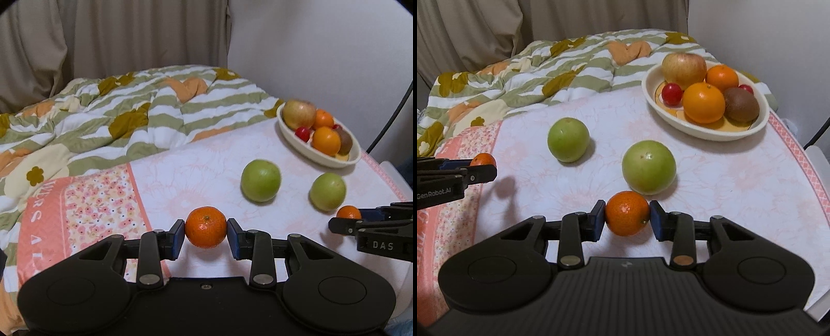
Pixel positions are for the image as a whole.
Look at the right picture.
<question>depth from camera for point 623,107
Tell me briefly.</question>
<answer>The range from the camera to point 623,107 is 290 mm.</answer>
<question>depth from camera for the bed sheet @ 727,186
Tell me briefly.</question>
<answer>The range from the camera to the bed sheet @ 727,186 is 197 mm.</answer>
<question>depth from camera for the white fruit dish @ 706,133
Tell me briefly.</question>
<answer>The range from the camera to the white fruit dish @ 706,133 is 203 mm.</answer>
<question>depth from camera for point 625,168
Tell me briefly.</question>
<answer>The range from the camera to point 625,168 is 182 mm.</answer>
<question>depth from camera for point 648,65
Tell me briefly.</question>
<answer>The range from the camera to point 648,65 is 746 mm.</answer>
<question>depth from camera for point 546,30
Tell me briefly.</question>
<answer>The range from the camera to point 546,30 is 1044 mm.</answer>
